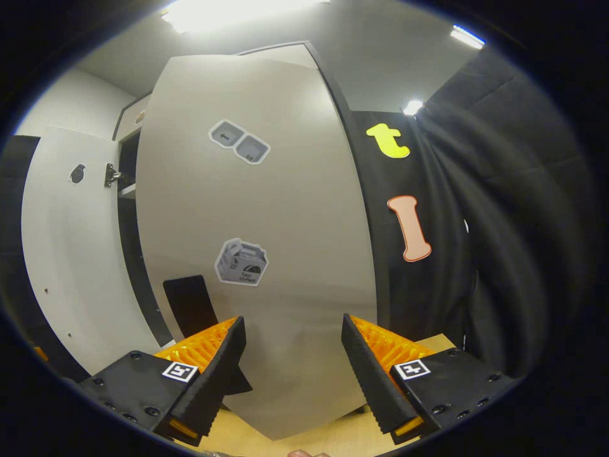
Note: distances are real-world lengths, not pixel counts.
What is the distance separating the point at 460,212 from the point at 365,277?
90.3 cm

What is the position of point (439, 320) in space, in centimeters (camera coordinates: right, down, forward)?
(68.2, 51.0, 74.3)

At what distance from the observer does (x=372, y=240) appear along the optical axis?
248 millimetres

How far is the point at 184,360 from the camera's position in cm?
6.9

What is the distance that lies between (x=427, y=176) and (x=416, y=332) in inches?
34.80

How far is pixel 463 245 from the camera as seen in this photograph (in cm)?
77.0

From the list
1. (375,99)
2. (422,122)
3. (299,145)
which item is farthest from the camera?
(375,99)

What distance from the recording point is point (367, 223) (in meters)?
0.248

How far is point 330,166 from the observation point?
0.241 m

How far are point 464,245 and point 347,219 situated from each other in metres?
0.916

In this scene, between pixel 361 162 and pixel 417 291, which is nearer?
pixel 361 162

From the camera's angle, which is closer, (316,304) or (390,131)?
(316,304)

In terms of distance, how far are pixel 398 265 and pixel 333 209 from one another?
0.671 metres

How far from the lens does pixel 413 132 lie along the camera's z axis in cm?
96.6

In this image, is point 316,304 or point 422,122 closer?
point 316,304

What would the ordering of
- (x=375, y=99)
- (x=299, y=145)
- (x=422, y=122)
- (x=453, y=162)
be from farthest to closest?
(x=375, y=99), (x=422, y=122), (x=453, y=162), (x=299, y=145)

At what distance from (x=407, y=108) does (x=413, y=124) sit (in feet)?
0.616

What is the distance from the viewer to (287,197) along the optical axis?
23.2cm

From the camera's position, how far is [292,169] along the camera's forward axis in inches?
9.19

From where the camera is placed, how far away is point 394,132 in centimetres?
95.4

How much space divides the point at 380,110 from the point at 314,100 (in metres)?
1.141

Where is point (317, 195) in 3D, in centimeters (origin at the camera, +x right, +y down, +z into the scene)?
(1.6, -4.4, 23.8)

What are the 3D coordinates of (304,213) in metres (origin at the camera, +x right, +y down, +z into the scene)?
(0.000, -0.020, 0.235)
